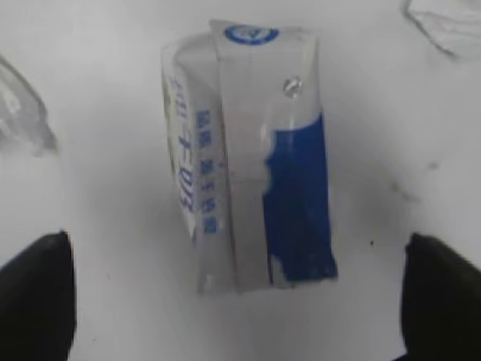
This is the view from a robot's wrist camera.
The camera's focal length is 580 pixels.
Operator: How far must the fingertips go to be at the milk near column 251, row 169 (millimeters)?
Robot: 36
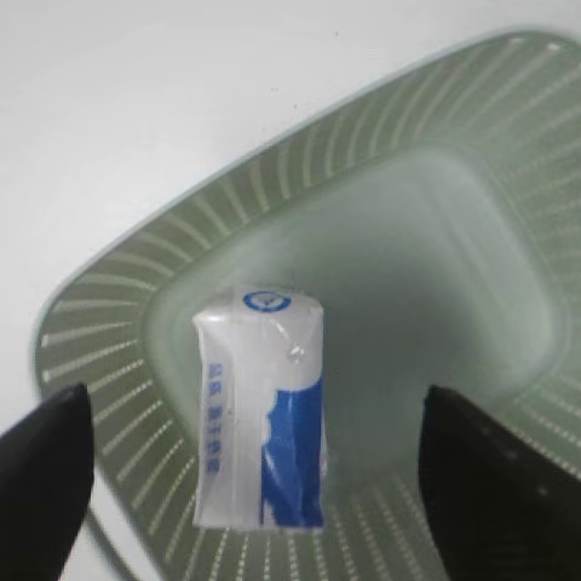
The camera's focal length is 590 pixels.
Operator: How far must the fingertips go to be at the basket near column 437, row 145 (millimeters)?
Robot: 190
